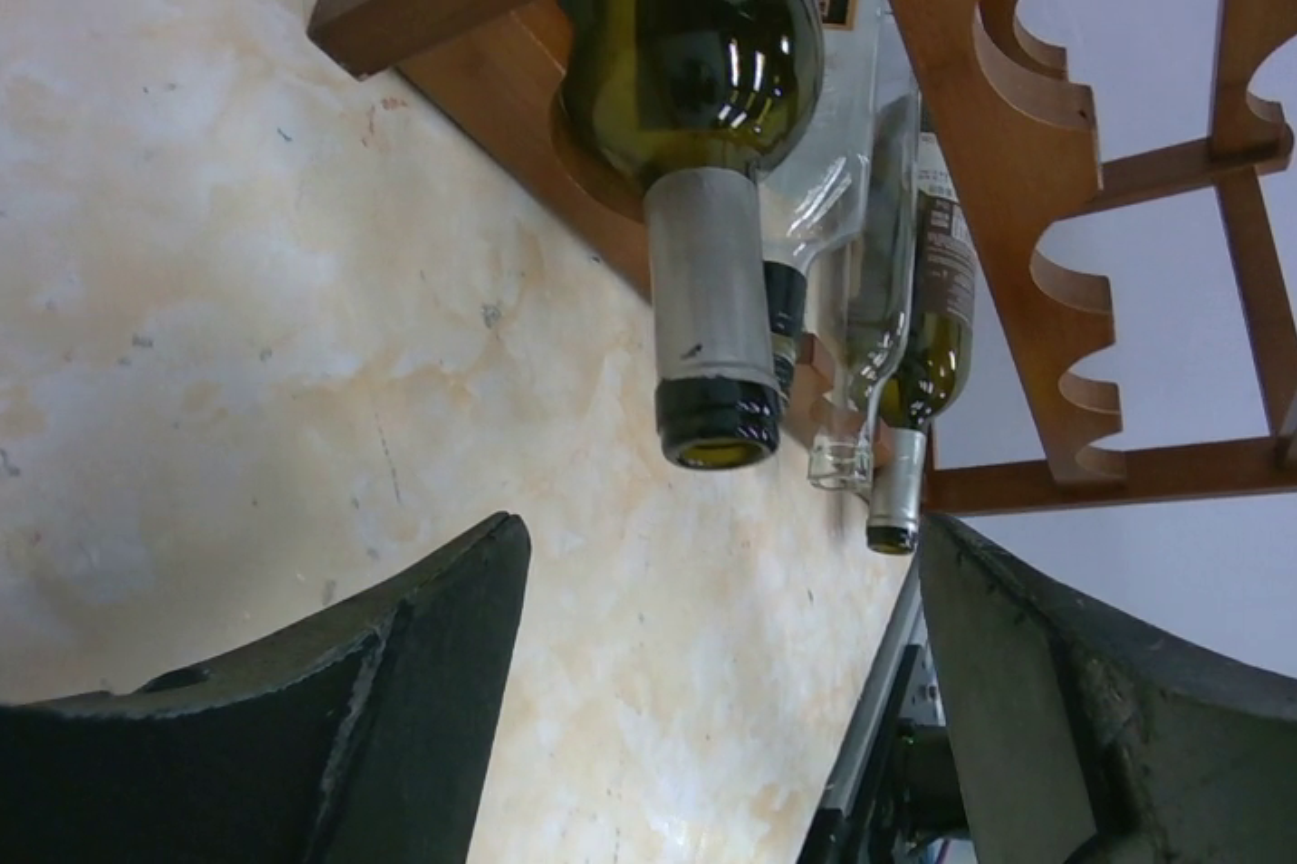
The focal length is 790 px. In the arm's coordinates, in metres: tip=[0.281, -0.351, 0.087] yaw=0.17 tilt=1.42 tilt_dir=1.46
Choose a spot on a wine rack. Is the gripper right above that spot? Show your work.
Wine rack: at (473, 48)
Spot straight below the gripper: (432, 570)
Offset right in the picture ≈ -0.038 m, ignoring height (the point only appears right of the landing spot because of the viewpoint)
Offset up in the picture ≈ 0.112 m
Picture right, in the arm's axes = (cos(yaw), sin(yaw)) = (cos(0.17), sin(0.17)) = (0.986, 0.169)
Picture up, in the arm's axes = (-sin(yaw), cos(yaw)) = (-0.169, 0.986)
Move = offset right × picture right + offset up × picture up = -0.038 × (0.986, 0.169) + 0.112 × (-0.169, 0.986) = (-0.056, 0.104) m
Goal = tip + move = (0.281, -0.351) + (-0.056, 0.104) = (0.225, -0.247) m
Length of the move = √((-0.056)² + 0.104²) = 0.118 m
Lined up (within 0.02 m)? 0.118 ≥ 0.02, so no
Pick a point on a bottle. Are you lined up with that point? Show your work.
Bottle: at (687, 95)
Spot straight below the gripper: (432, 570)
Offset right in the picture ≈ -0.010 m, ignoring height (the point only appears right of the landing spot because of the viewpoint)
Offset up in the picture ≈ 0.101 m
Picture right, in the arm's axes = (cos(yaw), sin(yaw)) = (cos(0.17), sin(0.17)) = (0.986, 0.169)
Picture up, in the arm's axes = (-sin(yaw), cos(yaw)) = (-0.169, 0.986)
Move = offset right × picture right + offset up × picture up = -0.010 × (0.986, 0.169) + 0.101 × (-0.169, 0.986) = (-0.027, 0.098) m
Goal = tip + move = (0.281, -0.351) + (-0.027, 0.098) = (0.254, -0.253) m
Length of the move = √((-0.027)² + 0.098²) = 0.102 m
Lined up (within 0.02 m)? 0.102 ≥ 0.02, so no
